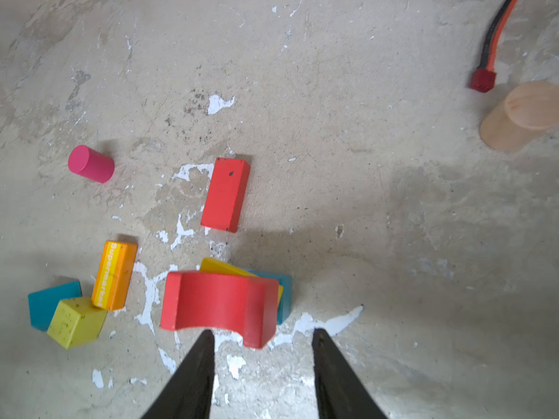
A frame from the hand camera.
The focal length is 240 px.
Question: Compared with point column 415, row 61, is point column 471, row 303 closer to the camera?
Answer: Yes.

Question: Compute the depth of point column 48, row 266 in camera coordinates. [centimetres]
Answer: Approximately 25.1 centimetres.

Question: how far away is point column 391, row 205 from the camera in this shot
[centimetres]
Answer: Approximately 18.6 centimetres.

Question: Checking: how far is point column 536, row 358 from my camera right now? [centimetres]
Answer: Approximately 15.2 centimetres.

